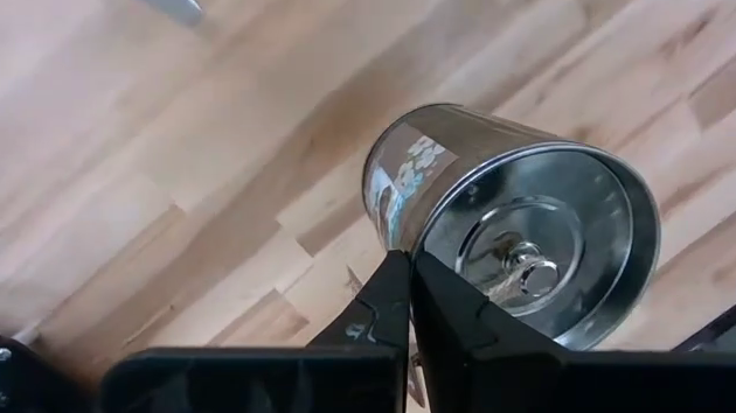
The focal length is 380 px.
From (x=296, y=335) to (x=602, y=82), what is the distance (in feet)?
1.084

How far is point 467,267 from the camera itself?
4.37 inches

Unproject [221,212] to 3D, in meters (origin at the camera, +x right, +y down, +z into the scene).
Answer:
(-0.112, 0.005, 0.289)

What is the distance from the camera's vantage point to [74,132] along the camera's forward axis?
0.261 meters

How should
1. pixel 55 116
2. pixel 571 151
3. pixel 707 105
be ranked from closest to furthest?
pixel 571 151
pixel 55 116
pixel 707 105

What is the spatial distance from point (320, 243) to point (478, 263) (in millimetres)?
209

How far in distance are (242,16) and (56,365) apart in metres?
0.309

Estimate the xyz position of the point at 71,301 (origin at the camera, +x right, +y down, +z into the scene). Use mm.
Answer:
(-229, 74, 291)

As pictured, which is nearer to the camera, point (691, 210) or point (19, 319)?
point (19, 319)

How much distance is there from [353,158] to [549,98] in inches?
6.47

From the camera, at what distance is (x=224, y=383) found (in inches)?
1.40

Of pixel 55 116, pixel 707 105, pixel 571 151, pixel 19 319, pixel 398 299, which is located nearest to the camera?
pixel 398 299

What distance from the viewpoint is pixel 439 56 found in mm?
280

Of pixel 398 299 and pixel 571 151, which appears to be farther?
pixel 571 151

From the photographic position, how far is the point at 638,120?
31.5 centimetres

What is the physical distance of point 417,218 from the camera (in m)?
0.107

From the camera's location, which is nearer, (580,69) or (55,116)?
(55,116)

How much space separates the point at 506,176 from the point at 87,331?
1.127ft

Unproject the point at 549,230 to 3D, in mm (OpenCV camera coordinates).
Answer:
(55, 7, 113)

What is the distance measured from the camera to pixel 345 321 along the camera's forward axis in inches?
2.62

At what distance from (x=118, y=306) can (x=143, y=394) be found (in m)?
0.320

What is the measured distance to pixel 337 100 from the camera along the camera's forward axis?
27.9 centimetres

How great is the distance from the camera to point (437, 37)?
27.6 cm
